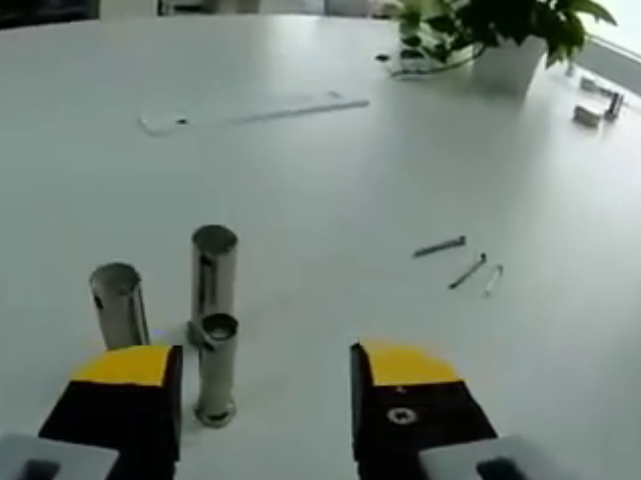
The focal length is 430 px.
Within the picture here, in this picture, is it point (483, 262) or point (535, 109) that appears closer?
point (483, 262)

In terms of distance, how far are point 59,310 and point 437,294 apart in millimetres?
224

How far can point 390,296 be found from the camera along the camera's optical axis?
260mm

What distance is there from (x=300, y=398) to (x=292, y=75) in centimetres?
49.8

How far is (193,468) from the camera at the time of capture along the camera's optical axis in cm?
15.2

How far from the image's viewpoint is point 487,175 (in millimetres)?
427

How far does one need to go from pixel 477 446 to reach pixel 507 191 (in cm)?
38.2

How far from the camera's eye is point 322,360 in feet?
0.698

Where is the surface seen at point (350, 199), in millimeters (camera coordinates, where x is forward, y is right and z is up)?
(339, 24, 32)

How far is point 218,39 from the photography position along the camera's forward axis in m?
0.704

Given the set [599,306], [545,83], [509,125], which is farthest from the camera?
[545,83]

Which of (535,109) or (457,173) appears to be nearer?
(457,173)

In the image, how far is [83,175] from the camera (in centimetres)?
28.9

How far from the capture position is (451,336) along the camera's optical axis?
0.241 metres

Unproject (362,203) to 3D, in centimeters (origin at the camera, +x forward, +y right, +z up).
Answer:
(33.8, 3.4, 2.8)

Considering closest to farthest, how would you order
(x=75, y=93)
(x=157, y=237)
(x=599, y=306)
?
(x=157, y=237)
(x=599, y=306)
(x=75, y=93)

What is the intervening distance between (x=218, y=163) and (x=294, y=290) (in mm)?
152

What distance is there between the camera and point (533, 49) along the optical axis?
27.17 inches

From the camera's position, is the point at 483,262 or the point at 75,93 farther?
the point at 75,93

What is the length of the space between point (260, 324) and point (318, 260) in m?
0.068

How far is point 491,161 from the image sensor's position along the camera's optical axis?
18.17 inches

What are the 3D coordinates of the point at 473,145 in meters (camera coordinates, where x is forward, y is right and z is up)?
(0.486, 0.189, 0.107)

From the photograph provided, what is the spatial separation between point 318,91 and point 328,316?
385mm
